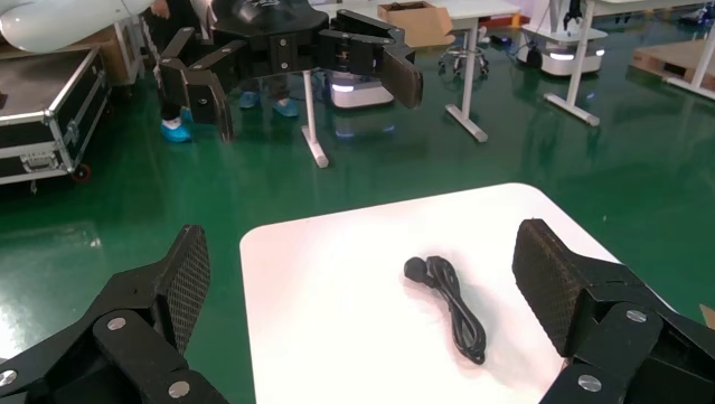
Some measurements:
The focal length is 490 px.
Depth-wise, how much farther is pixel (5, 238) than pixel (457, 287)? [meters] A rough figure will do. 1.4
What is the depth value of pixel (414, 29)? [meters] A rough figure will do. 2.3
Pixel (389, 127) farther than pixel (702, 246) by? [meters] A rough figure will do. 1.0
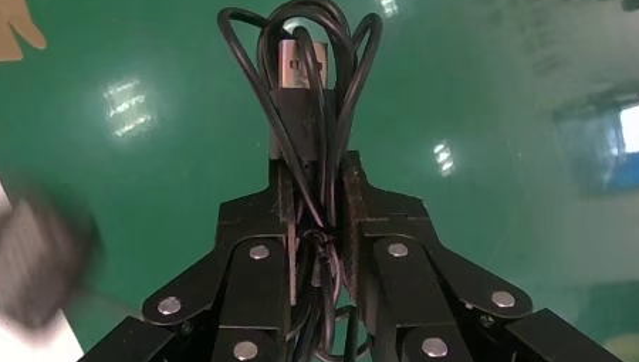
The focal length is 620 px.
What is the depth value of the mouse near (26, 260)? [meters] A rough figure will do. 0.4
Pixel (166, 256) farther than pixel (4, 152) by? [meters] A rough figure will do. 0.1
